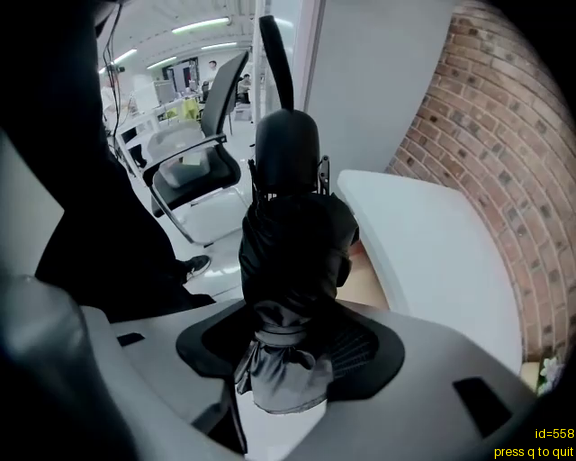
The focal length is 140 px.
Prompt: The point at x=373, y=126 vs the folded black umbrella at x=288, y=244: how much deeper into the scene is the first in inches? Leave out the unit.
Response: 11.7

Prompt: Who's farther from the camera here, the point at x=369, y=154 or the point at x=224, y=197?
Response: point at x=224, y=197

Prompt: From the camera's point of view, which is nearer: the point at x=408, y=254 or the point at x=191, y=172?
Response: point at x=408, y=254

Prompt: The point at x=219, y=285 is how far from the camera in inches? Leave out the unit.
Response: 26.4

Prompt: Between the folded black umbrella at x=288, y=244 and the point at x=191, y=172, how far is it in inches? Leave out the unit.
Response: 25.6

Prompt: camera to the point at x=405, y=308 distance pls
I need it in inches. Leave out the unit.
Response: 3.4

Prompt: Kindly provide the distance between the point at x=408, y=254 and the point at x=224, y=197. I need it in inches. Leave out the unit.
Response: 43.5

